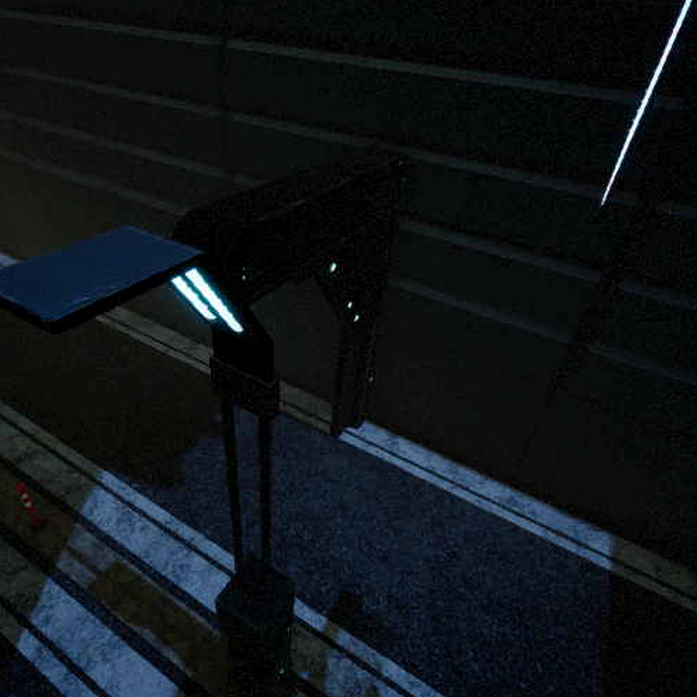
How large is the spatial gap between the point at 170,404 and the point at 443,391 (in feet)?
17.0

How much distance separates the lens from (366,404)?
8275 millimetres

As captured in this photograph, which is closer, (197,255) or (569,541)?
(197,255)

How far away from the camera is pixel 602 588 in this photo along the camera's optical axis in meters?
6.64

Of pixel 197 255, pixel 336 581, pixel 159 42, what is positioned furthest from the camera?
pixel 159 42

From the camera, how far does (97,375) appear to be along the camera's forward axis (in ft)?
29.7

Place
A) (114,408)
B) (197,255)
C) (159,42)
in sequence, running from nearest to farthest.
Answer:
(197,255), (159,42), (114,408)

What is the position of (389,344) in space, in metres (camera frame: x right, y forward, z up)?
(0.71, 7.88, 0.06)

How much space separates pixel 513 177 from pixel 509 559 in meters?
5.39

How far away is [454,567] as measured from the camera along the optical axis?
6631 mm

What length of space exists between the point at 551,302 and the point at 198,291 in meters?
5.37

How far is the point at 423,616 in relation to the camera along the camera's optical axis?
603 centimetres

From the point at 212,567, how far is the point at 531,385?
5.35 meters

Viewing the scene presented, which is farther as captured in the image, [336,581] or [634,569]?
[634,569]

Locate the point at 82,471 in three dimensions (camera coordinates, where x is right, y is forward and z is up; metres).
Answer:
(-4.36, 7.21, -2.01)

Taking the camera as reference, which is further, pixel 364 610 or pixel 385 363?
pixel 385 363

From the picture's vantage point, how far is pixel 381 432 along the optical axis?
863cm

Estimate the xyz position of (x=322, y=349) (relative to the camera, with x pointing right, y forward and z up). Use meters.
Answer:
(-0.51, 8.71, -0.01)

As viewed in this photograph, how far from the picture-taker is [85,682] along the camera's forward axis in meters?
5.02

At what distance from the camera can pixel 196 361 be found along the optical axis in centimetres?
973

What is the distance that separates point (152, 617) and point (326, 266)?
4.91 m

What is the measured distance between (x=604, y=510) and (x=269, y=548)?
652 centimetres

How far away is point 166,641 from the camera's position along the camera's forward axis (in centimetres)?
541
